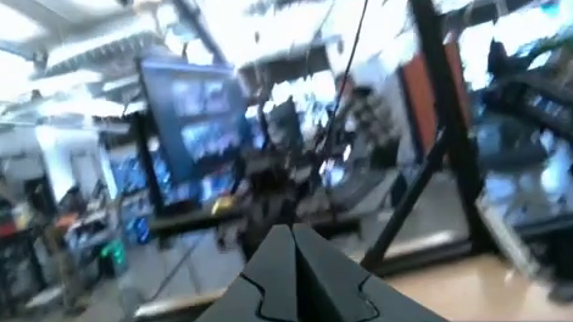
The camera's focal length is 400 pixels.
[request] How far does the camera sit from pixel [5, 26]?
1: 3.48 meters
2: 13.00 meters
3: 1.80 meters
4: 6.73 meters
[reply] 1: 3.48 meters
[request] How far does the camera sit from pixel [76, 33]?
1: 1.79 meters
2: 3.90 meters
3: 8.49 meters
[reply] 2: 3.90 meters
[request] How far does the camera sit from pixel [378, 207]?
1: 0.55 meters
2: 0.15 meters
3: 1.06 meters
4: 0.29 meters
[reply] 3: 1.06 meters
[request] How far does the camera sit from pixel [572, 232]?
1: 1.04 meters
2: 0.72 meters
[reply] 2: 0.72 meters
